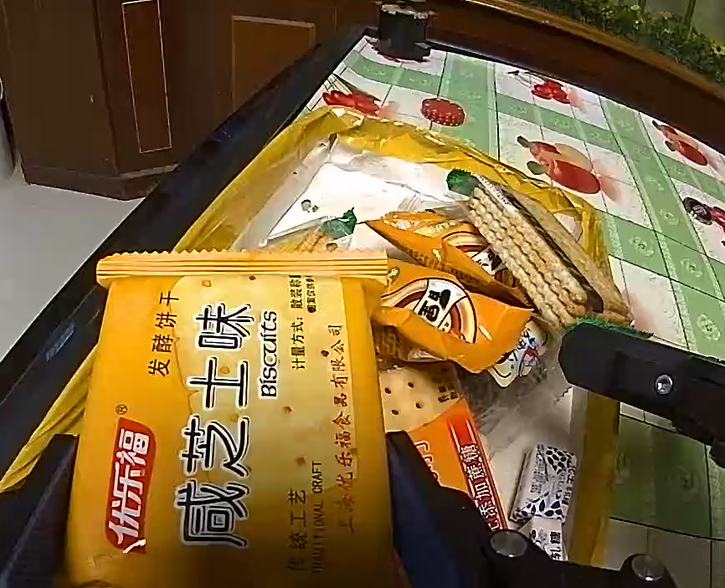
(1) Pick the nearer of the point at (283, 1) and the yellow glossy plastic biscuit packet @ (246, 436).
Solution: The yellow glossy plastic biscuit packet @ (246, 436)
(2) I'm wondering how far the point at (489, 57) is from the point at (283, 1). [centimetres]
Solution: 77.4 centimeters
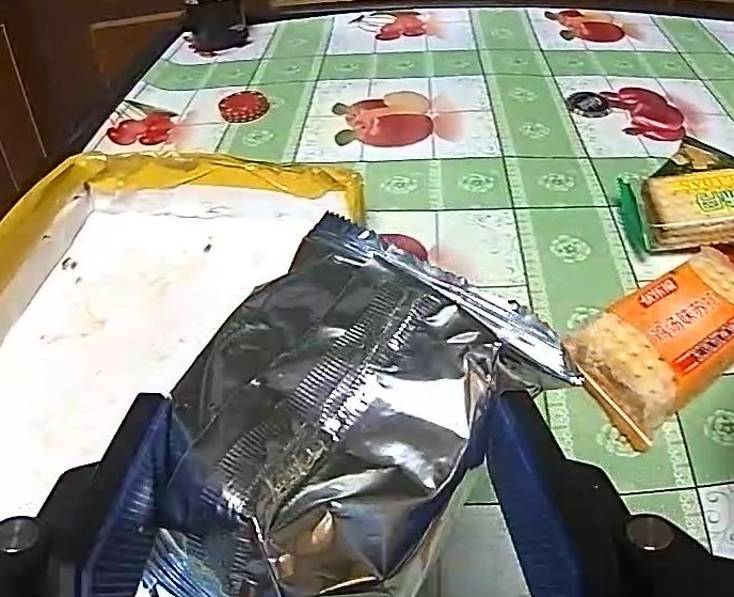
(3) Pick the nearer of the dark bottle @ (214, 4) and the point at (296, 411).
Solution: The point at (296, 411)
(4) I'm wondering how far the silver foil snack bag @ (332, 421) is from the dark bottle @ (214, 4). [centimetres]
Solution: 57.5 centimeters
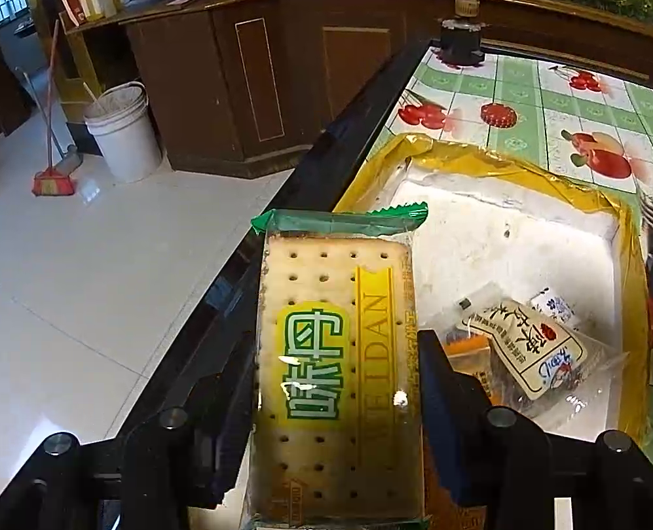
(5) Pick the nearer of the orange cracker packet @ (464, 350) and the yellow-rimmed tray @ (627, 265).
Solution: The orange cracker packet
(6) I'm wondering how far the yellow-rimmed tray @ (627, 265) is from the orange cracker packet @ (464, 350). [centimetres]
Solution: 13.9 centimeters
